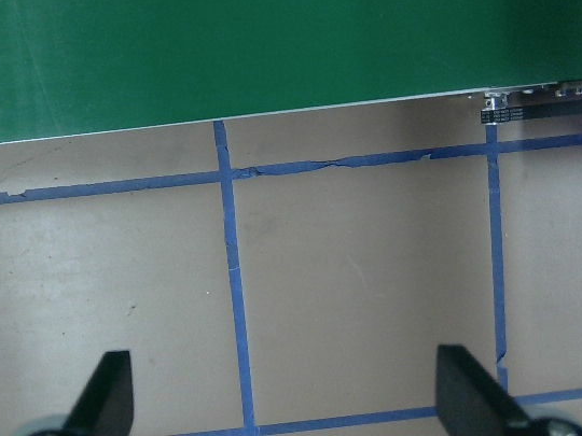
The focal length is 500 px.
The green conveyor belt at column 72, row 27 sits 28.9 centimeters from the gripper's fingertips.
